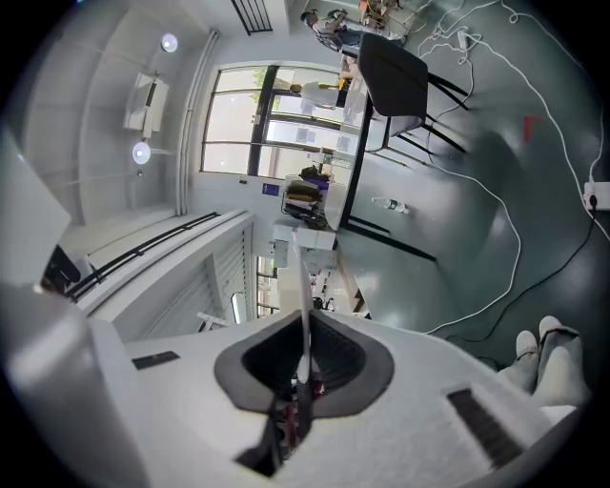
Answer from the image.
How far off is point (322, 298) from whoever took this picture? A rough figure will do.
4.5 m

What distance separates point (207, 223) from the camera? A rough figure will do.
2.8 m

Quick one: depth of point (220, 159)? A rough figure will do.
3.8 m

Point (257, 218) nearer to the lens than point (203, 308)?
nope

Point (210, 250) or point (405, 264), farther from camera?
point (210, 250)

